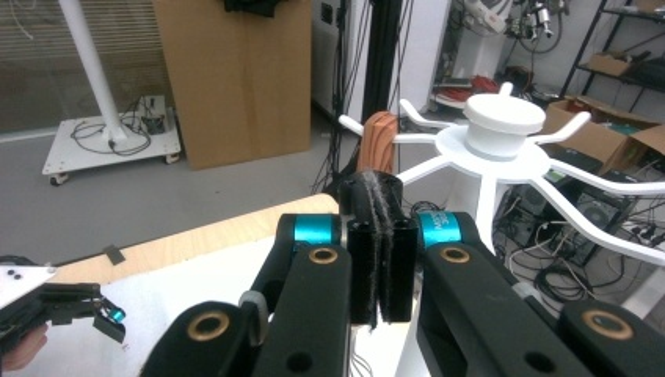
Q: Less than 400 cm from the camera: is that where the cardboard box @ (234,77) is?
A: Yes.
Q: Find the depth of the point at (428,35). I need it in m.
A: 2.186 m.
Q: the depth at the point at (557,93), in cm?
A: 266.9 cm.
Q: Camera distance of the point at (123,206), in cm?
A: 164.6 cm.
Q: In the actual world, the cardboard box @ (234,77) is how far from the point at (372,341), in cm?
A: 156.9 cm.
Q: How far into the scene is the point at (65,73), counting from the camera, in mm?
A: 2070 mm.
